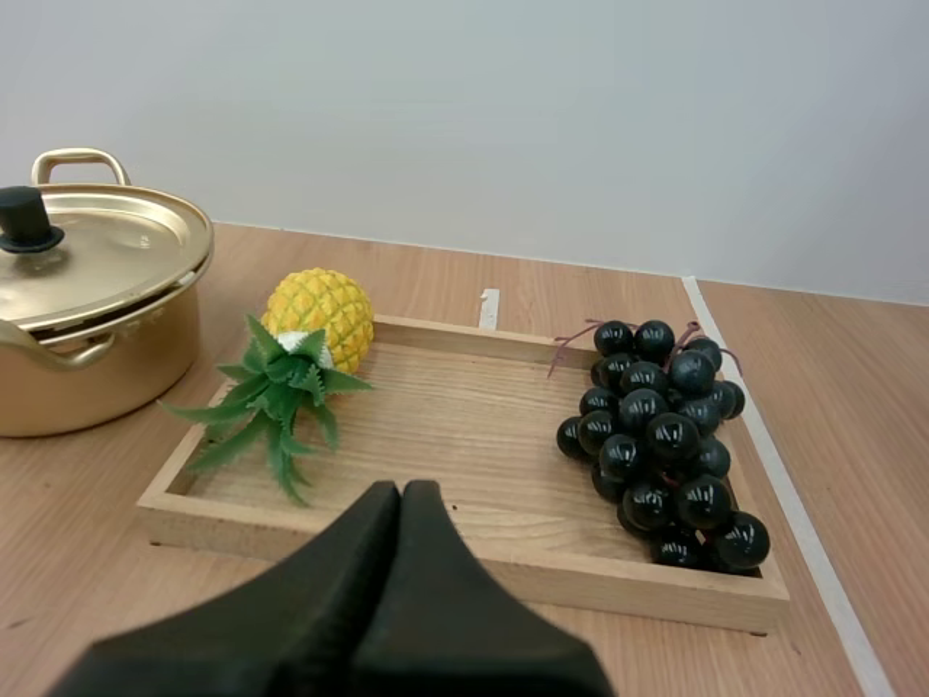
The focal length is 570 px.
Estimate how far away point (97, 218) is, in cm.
32.7
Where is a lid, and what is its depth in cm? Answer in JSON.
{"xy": [134, 238], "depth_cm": 31.0}
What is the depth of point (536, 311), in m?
0.417
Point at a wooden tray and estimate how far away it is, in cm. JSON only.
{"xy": [462, 413], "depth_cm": 31.0}
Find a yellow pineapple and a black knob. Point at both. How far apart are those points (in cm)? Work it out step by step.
Yellow pineapple: at (317, 298), depth ≈ 28.5 cm
Black knob: at (31, 233), depth ≈ 27.7 cm
Offset in the image plane ≈ 14.4 cm
Depth offset = 28.5 - 27.7 = 0.8 cm
Distance = sqrt(offset in the image plane^2 + depth offset^2) = sqrt(14.4^2 + 0.8^2) = 14.4 cm
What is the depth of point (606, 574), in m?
0.221
